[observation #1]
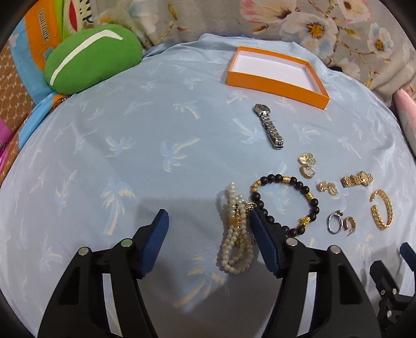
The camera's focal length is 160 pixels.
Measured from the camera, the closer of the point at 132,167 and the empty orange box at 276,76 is the point at 132,167.
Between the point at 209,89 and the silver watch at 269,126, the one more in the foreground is the silver watch at 269,126.
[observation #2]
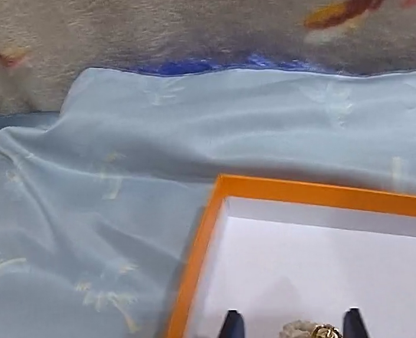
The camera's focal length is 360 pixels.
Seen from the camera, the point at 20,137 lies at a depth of 10.4 inches.
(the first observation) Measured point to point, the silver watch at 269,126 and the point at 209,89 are 5.4 inches apart.
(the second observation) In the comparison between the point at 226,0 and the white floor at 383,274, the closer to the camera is the white floor at 383,274.
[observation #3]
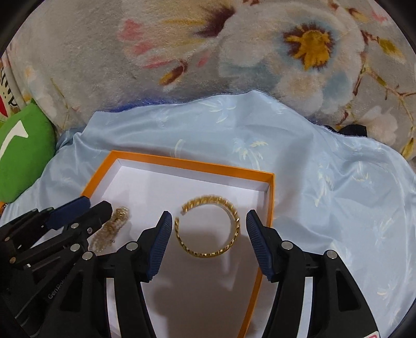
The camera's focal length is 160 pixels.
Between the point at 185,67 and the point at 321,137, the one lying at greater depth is the point at 185,67.
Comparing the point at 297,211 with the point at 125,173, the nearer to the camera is the point at 297,211.
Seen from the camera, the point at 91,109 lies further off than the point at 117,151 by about 2.6 inches.
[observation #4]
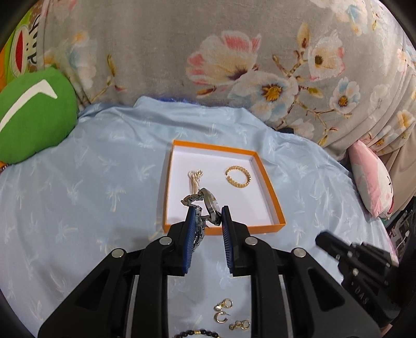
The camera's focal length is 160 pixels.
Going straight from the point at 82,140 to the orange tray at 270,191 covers 17.6 inches.
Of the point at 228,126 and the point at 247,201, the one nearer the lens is the point at 247,201.
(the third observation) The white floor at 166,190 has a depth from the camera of 6.9 inches.
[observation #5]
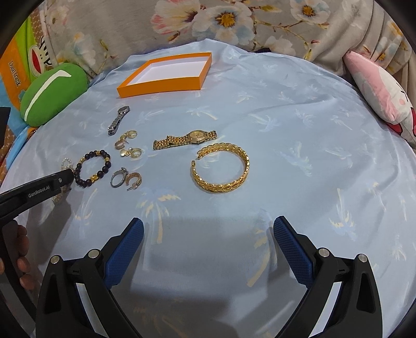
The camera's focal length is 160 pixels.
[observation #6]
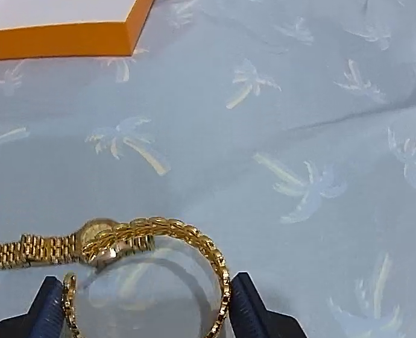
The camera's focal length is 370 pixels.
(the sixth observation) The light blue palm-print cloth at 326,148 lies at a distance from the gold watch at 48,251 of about 6.1 inches.
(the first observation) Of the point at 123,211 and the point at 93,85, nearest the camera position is the point at 123,211.
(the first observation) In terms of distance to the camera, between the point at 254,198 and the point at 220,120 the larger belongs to the point at 220,120.
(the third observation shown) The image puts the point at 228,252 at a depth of 5.3 inches.
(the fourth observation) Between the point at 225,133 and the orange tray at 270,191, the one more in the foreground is the orange tray at 270,191.
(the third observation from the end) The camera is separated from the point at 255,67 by 14.1 inches.
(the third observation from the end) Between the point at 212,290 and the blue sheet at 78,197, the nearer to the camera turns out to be the point at 212,290.
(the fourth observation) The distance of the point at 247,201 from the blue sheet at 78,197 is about 12.9 inches.
